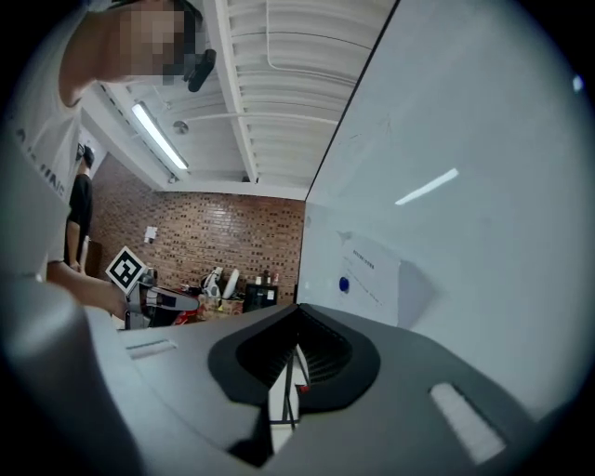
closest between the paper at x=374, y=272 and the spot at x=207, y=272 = The paper at x=374, y=272.
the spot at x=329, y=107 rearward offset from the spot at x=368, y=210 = 35.6 in.
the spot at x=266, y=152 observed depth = 72.0 in.
